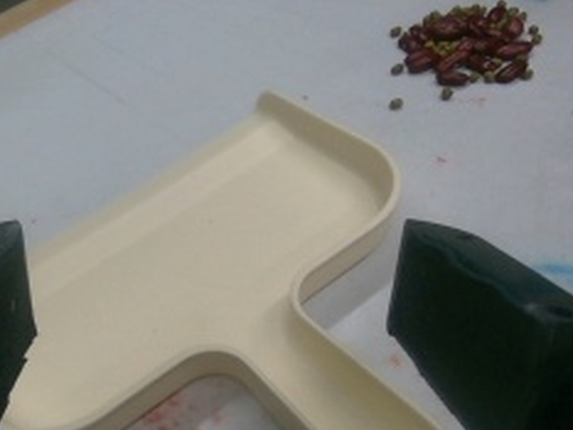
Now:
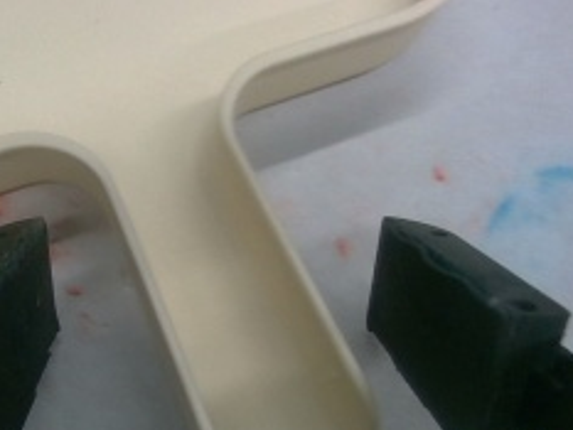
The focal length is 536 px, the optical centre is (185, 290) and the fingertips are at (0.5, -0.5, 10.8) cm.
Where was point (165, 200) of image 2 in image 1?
[276, 364]
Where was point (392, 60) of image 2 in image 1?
[381, 242]
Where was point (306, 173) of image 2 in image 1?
[355, 323]
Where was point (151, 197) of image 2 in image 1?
[267, 365]
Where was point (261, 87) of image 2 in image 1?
[311, 281]
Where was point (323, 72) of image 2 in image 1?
[343, 262]
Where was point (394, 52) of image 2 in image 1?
[381, 237]
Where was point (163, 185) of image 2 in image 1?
[272, 355]
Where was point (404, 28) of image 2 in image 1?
[383, 222]
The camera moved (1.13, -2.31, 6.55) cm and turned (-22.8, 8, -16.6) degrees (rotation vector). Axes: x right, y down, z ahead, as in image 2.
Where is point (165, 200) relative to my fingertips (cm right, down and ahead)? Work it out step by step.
In image 1: (276, 364)
Lens distortion: small
Corrected for the turn = (276, 364) rotated by (22.8, -8, 16.6) degrees = (208, 163)
Parallax in x = 208 - 165 = 43 px
Pixels from centre = 208 - 185 = 23 px
Depth = (focal length × move right - pixels from centre × move ahead) / parallax = (536 × 1.13 - 23 × 6.55) / 43 = (605.68 - 150.65) / 43 = 455.03 / 43 = 10.6 cm
Right of the camera = (x - centre x) × depth / focal length = (165 - 185) × 10.6 / 536 = -0.4 cm
Down from the camera = (y - centre y) × depth / focal length = (200 - 290) × 10.6 / 536 = -1.8 cm
From the fingertips = (right, down, depth) - fingertips = (-0.4, -1.8, 10.6) - (0.5, -0.5, 10.8) = (-0.9, -1.3, -0.2) cm
Would closing now pinch that exact spot? maybe
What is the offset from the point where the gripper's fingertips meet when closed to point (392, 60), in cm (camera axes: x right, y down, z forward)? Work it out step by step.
In image 1: (381, 242)
Lens distortion: small
Corrected for the turn = (381, 242) rotated by (22.8, -8, 16.6) degrees = (353, 71)
Parallax in x = 353 - 392 = -39 px
Pixels from centre = 353 - 185 = 168 px
Depth = (focal length × move right - pixels from centre × move ahead) / parallax = (536 × 1.13 - 168 × 6.55) / (-39) = (605.68 - 1100.4) / (-39) = -494.72 / (-39) = 12.7 cm
Right of the camera = (x - centre x) × depth / focal length = (392 - 185) × 12.7 / 536 = 4.9 cm
Down from the camera = (y - centre y) × depth / focal length = (60 - 290) × 12.7 / 536 = -5.4 cm
From the fingertips = (right, down, depth) - fingertips = (4.9, -5.4, 12.7) - (0.5, -0.5, 10.8) = (4.4, -4.9, 1.9) cm
Would closing now pinch that exact spot? no
